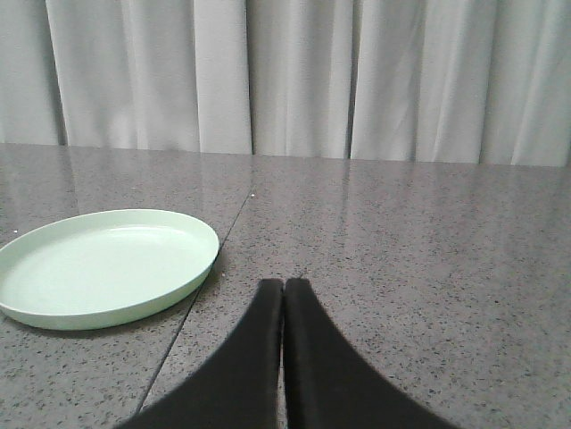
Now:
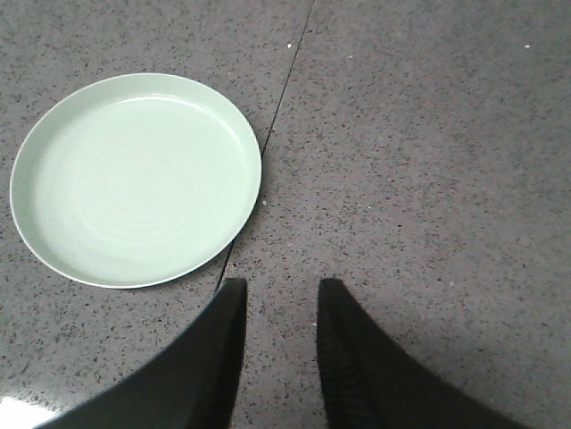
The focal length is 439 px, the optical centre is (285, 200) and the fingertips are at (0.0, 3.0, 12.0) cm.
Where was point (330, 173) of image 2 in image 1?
[280, 255]
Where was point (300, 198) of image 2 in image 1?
[255, 270]
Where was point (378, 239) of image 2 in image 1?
[330, 285]
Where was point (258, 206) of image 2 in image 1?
[218, 275]
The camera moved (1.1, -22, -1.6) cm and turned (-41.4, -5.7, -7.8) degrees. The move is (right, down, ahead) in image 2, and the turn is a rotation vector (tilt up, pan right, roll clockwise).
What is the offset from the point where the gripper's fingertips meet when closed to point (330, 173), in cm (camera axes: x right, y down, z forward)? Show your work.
In image 1: (280, 255)
Lens distortion: small
Without the rotation = (280, 255) rotated by (41.4, 5.7, 7.8) degrees = (346, -97)
Disparity in y = -97 - 173 = -270 px
Pixels from centre = -97 - 200 = -297 px
Depth = (focal length * move down - pixels from centre * move ahead) / disparity = (439 * (-22) - (-297) * (-1.6)) / (-270) = (-9658 - 475.2) / (-270) = -10133.2 / (-270) = 37.5 cm
Right of the camera = (x - centre x) * depth / focal length = (330 - 285) * 37.5 / 439 = 3.8 cm
Down from the camera = (y - centre y) * depth / focal length = (173 - 200) * 37.5 / 439 = -2.3 cm
From the fingertips = (right, down, depth) - fingertips = (3.8, -2.3, 37.5) - (0.0, 3.0, 12.0) = (3.8, -5.3, 25.5) cm
Between the fingers? no
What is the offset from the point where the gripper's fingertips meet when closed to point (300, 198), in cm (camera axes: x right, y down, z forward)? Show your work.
In image 1: (255, 270)
Lens distortion: small
Without the rotation = (255, 270) rotated by (41.4, 5.7, 7.8) degrees = (314, -79)
Disparity in y = -79 - 198 = -277 px
Pixels from centre = -79 - 200 = -279 px
Depth = (focal length * move down - pixels from centre * move ahead) / disparity = (439 * (-22) - (-279) * (-1.6)) / (-277) = (-9658 - 446.4) / (-277) = -10104.4 / (-277) = 36.5 cm
Right of the camera = (x - centre x) * depth / focal length = (300 - 285) * 36.5 / 439 = 1.2 cm
Down from the camera = (y - centre y) * depth / focal length = (198 - 200) * 36.5 / 439 = -0.2 cm
From the fingertips = (right, down, depth) - fingertips = (1.2, -0.2, 36.5) - (0.0, 3.0, 12.0) = (1.2, -3.2, 24.5) cm
Between the fingers? no
